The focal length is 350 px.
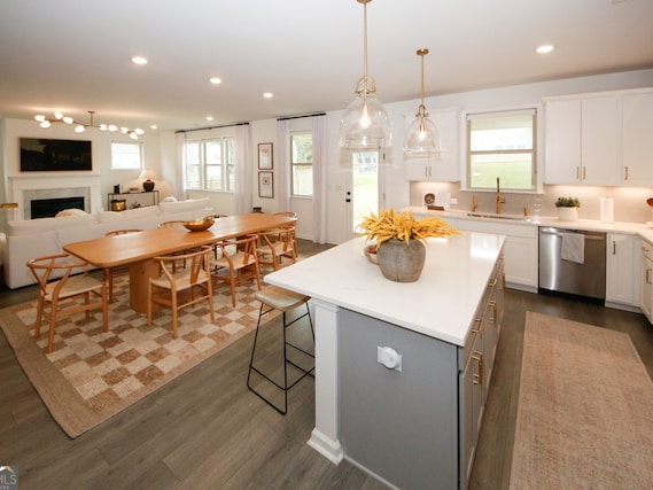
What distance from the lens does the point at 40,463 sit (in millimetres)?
1805

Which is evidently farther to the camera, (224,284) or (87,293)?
(224,284)

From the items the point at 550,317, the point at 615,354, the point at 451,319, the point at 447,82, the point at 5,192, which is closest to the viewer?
the point at 451,319

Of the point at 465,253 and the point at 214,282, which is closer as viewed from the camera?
the point at 465,253

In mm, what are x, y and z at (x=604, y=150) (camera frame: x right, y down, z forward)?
(3037, -1033, 4008)

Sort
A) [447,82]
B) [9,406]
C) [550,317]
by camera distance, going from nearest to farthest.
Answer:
1. [9,406]
2. [550,317]
3. [447,82]

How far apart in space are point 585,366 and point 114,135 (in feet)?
34.8

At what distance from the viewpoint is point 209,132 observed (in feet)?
29.4

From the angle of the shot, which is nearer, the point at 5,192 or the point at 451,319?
the point at 451,319

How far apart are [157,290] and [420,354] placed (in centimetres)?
318

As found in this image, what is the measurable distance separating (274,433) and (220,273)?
332 centimetres

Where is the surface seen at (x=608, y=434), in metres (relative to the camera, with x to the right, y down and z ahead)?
(1.61, 1.08, 2.09)

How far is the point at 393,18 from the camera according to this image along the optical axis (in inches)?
102

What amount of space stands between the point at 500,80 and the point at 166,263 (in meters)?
4.95

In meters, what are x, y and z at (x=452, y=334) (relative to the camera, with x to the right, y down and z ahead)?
(0.48, 0.34, 1.38)

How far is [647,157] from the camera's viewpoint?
3.80 metres

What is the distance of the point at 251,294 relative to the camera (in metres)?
4.26

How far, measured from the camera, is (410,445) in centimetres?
162

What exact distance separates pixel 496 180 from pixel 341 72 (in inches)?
101

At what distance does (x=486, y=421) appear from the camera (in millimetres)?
2192

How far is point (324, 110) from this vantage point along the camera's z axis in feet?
21.5

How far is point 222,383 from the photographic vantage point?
2.53m

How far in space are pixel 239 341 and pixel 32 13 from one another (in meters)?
2.88
